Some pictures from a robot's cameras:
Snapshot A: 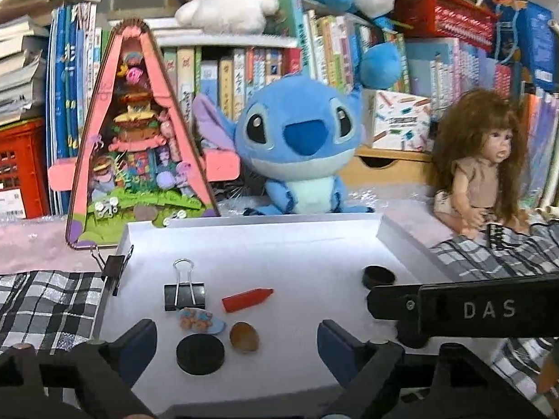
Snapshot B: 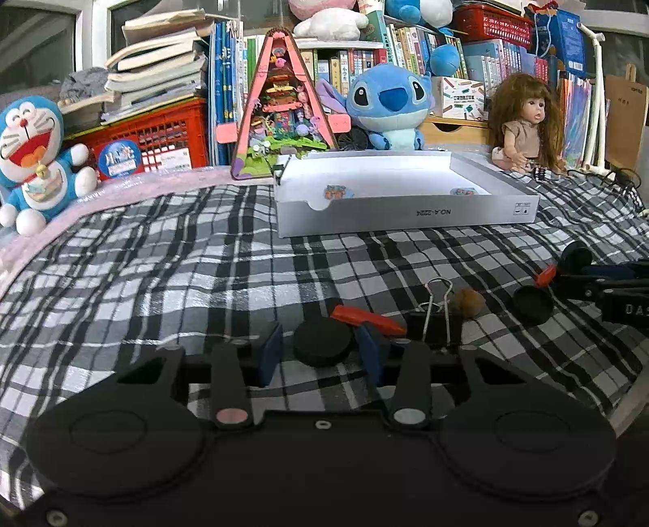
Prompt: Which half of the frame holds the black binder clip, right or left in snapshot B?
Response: Right

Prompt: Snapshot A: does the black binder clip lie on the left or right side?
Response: Left

